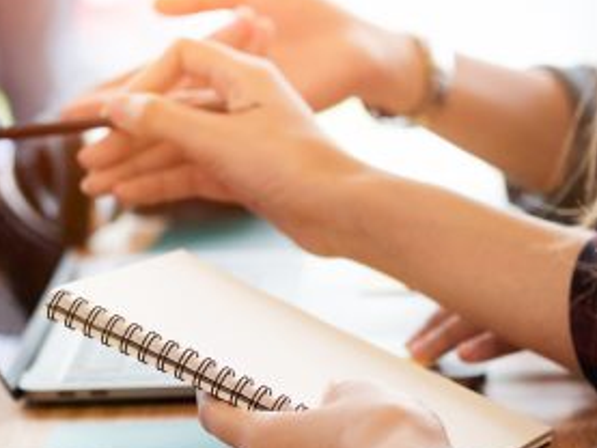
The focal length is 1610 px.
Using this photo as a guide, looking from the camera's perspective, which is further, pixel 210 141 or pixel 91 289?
pixel 210 141

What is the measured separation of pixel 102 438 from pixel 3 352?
0.46ft

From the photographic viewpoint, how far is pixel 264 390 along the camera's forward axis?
88 centimetres

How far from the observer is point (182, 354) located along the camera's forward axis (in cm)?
89

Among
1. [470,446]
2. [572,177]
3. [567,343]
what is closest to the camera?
[470,446]

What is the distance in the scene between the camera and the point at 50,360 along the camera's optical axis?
3.78 ft

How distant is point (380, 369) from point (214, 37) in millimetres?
434

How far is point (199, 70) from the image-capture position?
117 cm

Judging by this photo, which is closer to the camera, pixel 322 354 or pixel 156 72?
pixel 322 354

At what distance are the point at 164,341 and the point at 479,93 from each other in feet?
2.02

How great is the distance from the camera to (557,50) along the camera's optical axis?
2581mm

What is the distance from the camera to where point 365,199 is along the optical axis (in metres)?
1.10

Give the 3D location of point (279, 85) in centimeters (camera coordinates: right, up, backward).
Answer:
(-1, 10, -114)

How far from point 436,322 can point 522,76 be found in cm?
38

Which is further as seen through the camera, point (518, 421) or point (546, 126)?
point (546, 126)

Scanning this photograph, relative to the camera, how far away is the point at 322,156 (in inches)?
44.2

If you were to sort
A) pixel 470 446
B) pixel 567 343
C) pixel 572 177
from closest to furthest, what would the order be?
pixel 470 446, pixel 567 343, pixel 572 177

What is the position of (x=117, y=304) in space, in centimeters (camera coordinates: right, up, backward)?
(-10, -5, -91)

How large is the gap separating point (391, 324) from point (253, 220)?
41cm

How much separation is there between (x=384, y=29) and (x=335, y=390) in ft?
2.10

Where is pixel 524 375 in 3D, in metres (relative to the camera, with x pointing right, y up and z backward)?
(0.16, -0.11, -1.14)

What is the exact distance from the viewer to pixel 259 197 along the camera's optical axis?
3.74ft

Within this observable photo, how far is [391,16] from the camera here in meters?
2.73
